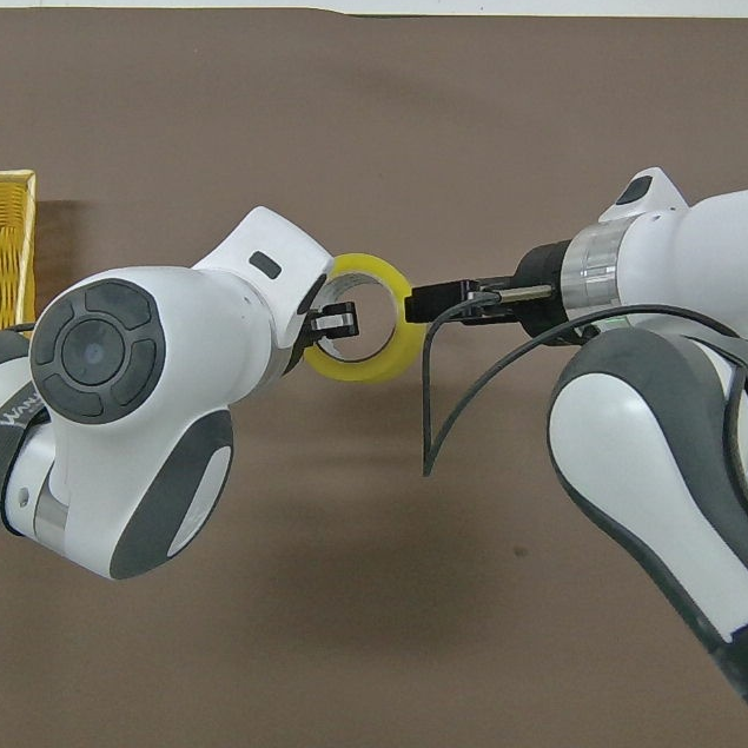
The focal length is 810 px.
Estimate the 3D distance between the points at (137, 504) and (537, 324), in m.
0.308
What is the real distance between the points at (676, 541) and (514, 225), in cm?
56.0
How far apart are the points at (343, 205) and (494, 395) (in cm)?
26.6
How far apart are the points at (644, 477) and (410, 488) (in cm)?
48.9
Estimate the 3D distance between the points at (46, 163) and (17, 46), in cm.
15.0
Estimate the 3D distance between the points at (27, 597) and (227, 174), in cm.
49.1
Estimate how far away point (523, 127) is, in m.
0.914
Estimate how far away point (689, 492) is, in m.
0.373
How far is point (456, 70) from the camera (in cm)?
91.5
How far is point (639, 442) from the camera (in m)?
0.391
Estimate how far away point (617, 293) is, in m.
0.501
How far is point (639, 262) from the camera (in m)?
0.499
